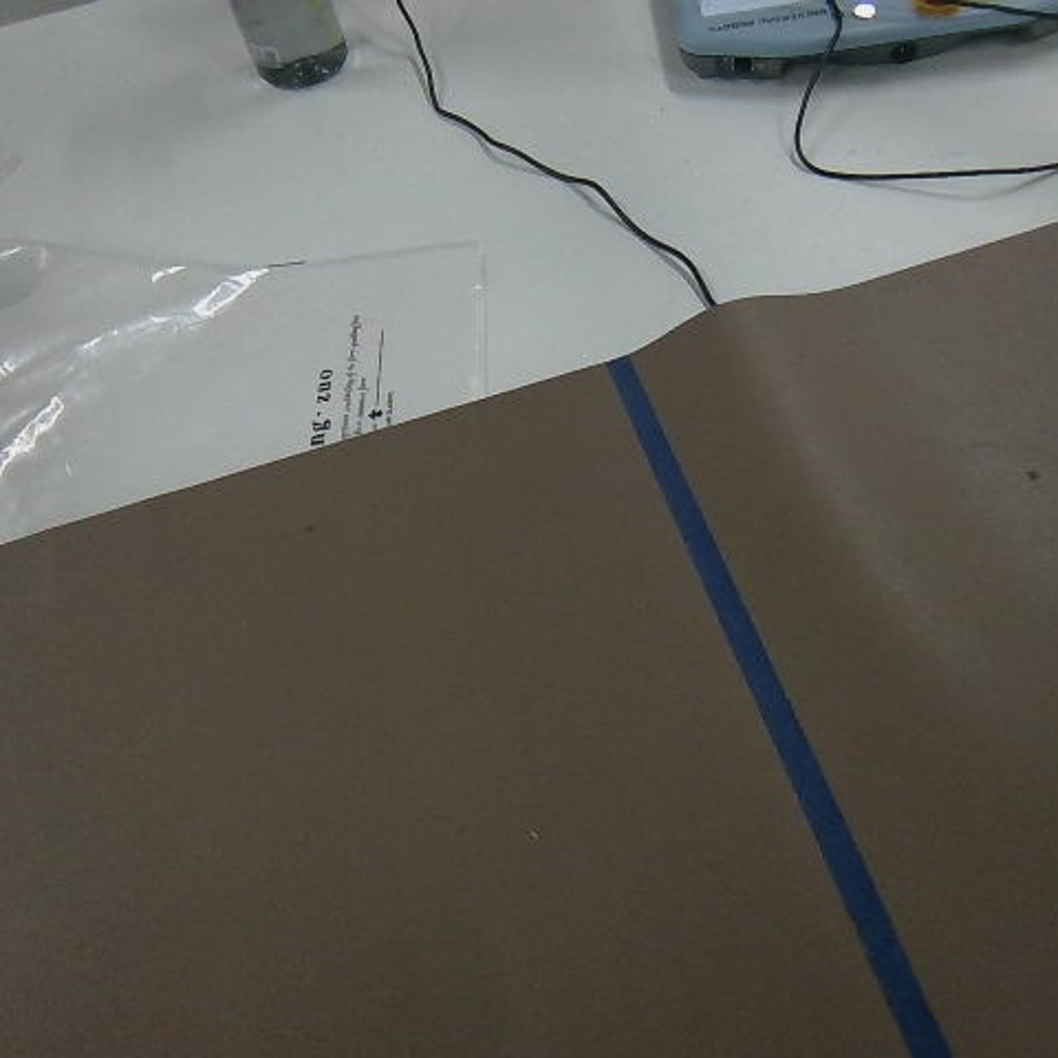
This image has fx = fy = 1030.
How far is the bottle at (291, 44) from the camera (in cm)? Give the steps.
Physical size ≈ 6.8 cm
Edges: (247, 44), (344, 44)
Size in pixels = 344 - 247 = 97 px
Distance from the camera = focal length * physical size / size in pixels = 1030 * 6.8 / 97 = 72.2 cm
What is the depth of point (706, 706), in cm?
32.8
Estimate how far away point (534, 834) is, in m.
0.309
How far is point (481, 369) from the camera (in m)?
0.569
